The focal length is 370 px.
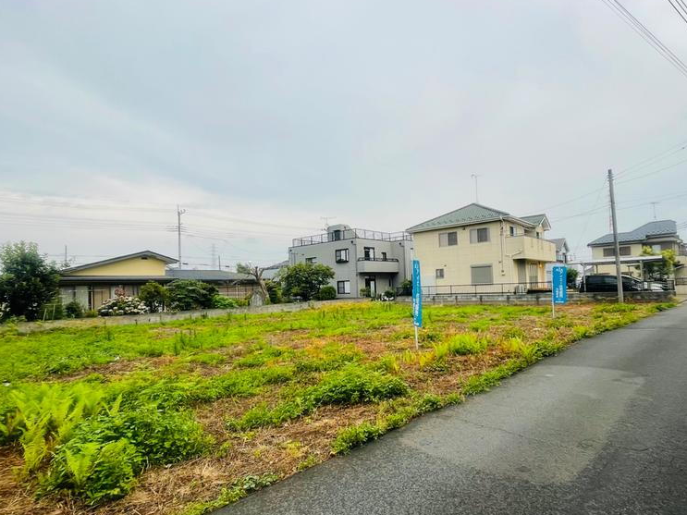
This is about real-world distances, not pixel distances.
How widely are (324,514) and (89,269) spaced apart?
89.4 feet

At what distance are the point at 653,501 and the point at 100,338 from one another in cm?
1279

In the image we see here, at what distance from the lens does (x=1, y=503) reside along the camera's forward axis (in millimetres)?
2812

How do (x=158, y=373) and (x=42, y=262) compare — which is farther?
(x=42, y=262)

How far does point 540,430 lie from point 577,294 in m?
19.1

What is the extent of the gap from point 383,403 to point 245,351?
4.84 meters

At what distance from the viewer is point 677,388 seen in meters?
4.62

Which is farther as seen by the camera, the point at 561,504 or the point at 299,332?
the point at 299,332

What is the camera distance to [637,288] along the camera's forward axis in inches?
772

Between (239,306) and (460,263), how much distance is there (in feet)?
47.8

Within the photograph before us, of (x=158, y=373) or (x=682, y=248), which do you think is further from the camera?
(x=682, y=248)

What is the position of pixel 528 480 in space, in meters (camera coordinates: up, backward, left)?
(-1.71, -2.67, -1.42)

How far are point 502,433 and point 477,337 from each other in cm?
485

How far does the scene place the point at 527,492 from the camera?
251 cm

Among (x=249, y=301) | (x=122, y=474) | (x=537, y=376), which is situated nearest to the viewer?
(x=122, y=474)

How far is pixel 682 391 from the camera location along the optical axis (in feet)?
14.8

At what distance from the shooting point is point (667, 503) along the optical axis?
7.45ft

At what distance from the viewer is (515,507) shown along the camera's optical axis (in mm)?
2352

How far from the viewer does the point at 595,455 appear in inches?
118

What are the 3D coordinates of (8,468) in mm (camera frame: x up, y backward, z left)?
(-1848, -3379, 2880)

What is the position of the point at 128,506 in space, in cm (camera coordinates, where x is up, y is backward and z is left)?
(-179, -270, 152)

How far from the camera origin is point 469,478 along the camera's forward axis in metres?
2.75

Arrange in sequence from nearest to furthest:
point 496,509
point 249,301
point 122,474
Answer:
point 496,509 < point 122,474 < point 249,301
